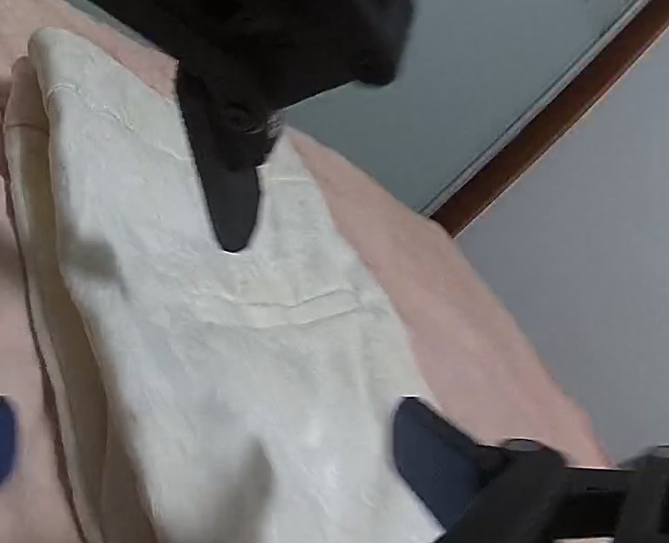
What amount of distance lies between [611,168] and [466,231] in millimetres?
405

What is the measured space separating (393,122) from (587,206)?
1.858ft

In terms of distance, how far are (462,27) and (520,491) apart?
4.145 feet

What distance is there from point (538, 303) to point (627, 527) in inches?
62.51

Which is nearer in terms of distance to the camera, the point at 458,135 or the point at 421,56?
the point at 421,56

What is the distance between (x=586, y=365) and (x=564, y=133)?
572 millimetres

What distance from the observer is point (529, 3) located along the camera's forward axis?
4.211ft

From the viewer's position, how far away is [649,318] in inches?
57.33

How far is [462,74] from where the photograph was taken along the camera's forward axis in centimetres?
135.3

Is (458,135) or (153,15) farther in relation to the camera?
(458,135)

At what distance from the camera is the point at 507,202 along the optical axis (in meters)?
1.679

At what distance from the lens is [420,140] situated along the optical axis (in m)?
1.455

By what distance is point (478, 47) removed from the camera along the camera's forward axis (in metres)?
1.309

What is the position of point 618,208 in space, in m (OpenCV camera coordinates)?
(0.688, -0.145, 1.544)

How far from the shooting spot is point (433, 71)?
1294mm

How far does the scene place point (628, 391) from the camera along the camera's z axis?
4.733ft

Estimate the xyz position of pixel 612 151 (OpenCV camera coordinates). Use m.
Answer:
(0.697, -0.288, 1.579)

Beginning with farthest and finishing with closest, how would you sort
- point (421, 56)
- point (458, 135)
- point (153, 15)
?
1. point (458, 135)
2. point (421, 56)
3. point (153, 15)

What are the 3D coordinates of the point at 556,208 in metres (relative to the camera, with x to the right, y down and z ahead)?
(0.549, -0.150, 1.617)

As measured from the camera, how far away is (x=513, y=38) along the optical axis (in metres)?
1.352

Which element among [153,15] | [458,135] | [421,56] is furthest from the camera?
[458,135]

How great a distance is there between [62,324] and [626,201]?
159.0 centimetres
